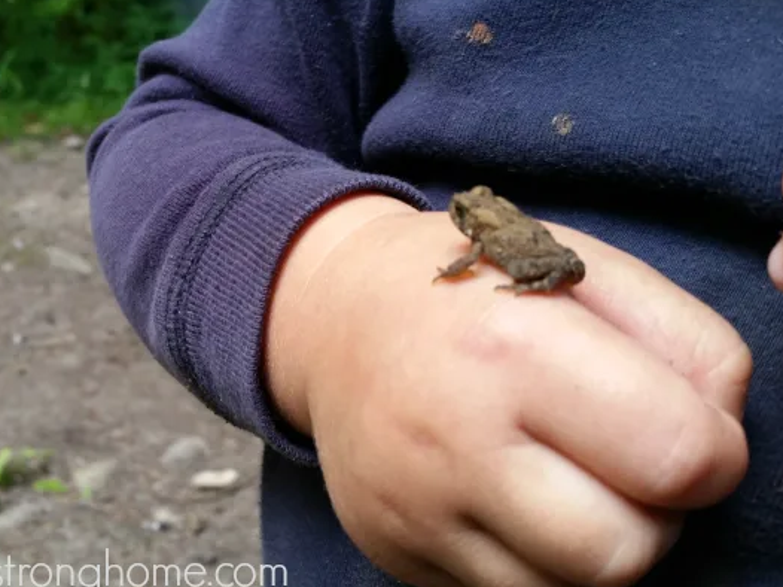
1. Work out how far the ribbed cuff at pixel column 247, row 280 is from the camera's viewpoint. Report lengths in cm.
25.3 cm
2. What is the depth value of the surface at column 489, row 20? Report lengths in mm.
271 mm
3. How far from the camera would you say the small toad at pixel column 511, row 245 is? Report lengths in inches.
8.6 in
